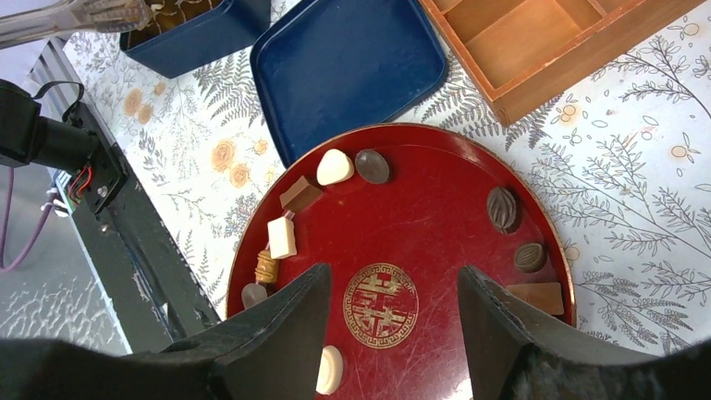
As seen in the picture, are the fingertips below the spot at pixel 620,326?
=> No.
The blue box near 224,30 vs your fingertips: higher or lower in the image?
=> The blue box near 224,30 is higher in the image.
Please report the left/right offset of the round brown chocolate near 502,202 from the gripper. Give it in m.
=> Close to 0.079 metres to the right.
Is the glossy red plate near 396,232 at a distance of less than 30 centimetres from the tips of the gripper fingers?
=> yes
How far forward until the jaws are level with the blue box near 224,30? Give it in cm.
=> Around 36.5 centimetres to go.
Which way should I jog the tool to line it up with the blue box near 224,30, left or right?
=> Left, that's it.
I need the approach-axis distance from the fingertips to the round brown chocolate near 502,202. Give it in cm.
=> The round brown chocolate near 502,202: 11.8 centimetres.
